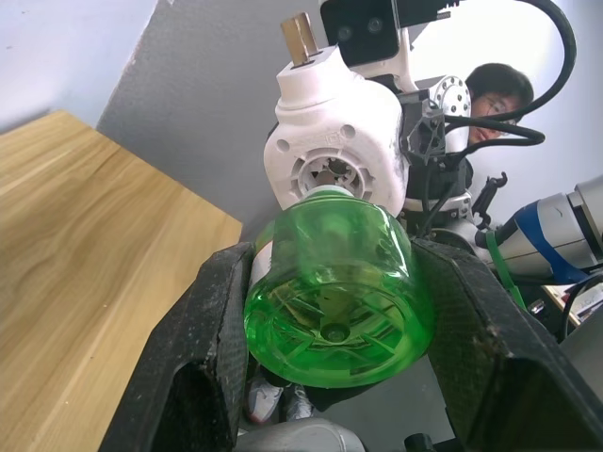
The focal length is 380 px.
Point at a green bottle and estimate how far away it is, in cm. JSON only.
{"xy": [340, 313], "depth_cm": 8.1}
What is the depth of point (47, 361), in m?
0.272
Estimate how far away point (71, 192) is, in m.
0.410
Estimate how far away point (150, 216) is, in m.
0.461
